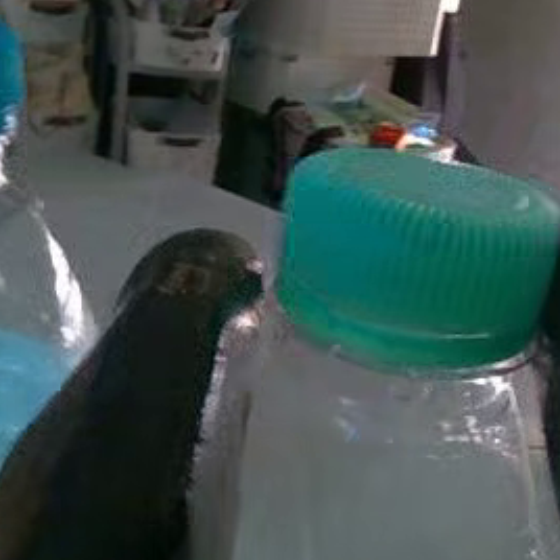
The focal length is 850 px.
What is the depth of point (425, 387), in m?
0.090
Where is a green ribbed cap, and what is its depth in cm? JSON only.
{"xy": [418, 264], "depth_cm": 8.5}
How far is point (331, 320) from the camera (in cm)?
9.0
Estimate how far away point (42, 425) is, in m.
0.066
